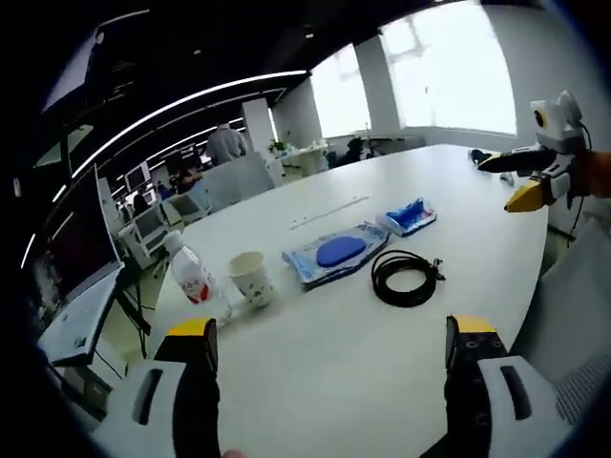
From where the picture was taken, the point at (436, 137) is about 2.109m away.
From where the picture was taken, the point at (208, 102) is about 3.556m away.
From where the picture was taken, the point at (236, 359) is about 0.234m away.
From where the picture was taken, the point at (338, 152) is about 2.869m away.
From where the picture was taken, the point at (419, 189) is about 0.653m away.
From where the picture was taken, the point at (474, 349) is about 0.061m away.
